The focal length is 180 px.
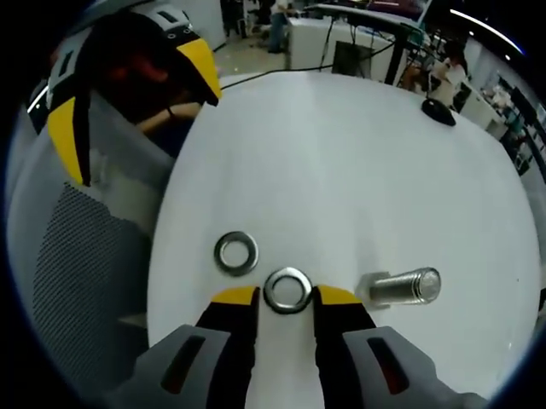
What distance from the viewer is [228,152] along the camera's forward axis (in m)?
0.18

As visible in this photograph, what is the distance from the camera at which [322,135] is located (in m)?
0.19

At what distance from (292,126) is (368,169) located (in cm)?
10.2

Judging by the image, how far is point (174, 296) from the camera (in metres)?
0.12

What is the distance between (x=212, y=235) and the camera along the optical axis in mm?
144

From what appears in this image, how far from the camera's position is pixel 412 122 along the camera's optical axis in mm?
220

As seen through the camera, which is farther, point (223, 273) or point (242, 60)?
point (242, 60)

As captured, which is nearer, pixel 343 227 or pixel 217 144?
pixel 343 227

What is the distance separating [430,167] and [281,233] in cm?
21.6

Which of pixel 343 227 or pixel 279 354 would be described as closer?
pixel 279 354

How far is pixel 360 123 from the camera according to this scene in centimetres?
20.7

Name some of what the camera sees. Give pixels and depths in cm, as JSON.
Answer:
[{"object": "steel washer", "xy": [287, 290], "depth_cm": 12.2}]

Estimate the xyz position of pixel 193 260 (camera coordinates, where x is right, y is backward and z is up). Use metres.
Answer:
(-0.071, -0.134, -0.043)

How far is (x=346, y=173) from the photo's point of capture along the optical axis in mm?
168

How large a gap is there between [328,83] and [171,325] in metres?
0.41

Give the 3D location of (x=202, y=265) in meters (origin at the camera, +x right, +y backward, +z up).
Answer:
(-0.062, -0.132, -0.046)

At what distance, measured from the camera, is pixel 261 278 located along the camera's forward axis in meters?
0.13

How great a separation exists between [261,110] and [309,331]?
9.98 inches
